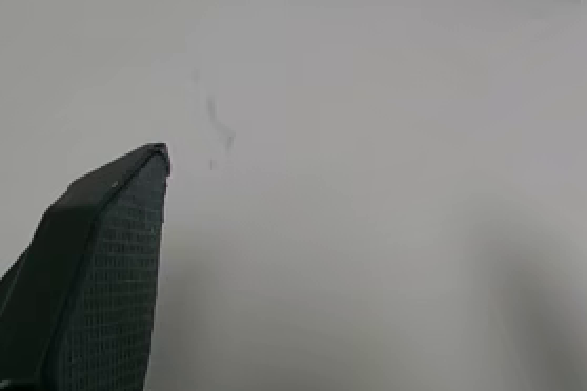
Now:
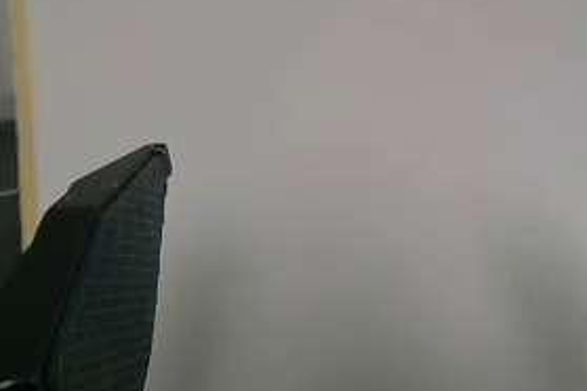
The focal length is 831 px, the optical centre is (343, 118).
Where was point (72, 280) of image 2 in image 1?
on the gripper
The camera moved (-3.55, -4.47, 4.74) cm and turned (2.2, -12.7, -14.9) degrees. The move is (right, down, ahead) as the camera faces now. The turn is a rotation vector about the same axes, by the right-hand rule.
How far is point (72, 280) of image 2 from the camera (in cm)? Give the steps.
In image 1: it moves with the camera, so can't triangulate
Depth ~ 9.0 cm
